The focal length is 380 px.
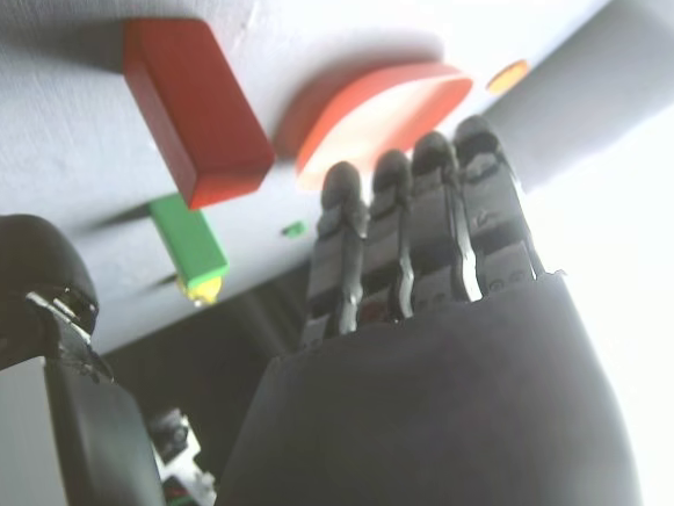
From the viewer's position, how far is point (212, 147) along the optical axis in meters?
0.12

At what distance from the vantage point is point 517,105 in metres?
0.42

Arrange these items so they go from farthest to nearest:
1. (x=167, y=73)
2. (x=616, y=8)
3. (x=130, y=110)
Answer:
(x=616, y=8)
(x=130, y=110)
(x=167, y=73)

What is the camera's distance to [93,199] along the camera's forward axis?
0.22m

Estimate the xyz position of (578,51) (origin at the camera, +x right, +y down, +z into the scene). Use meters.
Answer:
(0.229, -0.191, 0.348)

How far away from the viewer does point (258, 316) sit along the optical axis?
2.670ft

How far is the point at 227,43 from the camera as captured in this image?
0.16 meters

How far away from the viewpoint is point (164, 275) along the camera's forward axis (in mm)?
419

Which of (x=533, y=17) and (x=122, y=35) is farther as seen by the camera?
(x=533, y=17)

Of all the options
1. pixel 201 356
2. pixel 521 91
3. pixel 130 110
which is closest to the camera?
pixel 130 110

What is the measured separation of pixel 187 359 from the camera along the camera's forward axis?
739 millimetres

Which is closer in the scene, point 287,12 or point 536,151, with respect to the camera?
point 287,12

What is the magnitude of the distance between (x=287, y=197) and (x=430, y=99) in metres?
0.16

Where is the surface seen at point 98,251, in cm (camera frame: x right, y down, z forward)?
(-16.9, -0.1, 28.4)

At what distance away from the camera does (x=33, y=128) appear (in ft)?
0.50

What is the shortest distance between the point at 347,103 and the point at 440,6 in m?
0.07

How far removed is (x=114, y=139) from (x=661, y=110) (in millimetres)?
434

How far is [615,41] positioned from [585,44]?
25mm

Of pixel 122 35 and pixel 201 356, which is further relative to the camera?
pixel 201 356

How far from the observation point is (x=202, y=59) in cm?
13.5

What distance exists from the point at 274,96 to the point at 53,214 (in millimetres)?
133

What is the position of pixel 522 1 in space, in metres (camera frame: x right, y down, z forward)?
(0.120, -0.162, 0.240)

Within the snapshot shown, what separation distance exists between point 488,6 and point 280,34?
0.14 meters
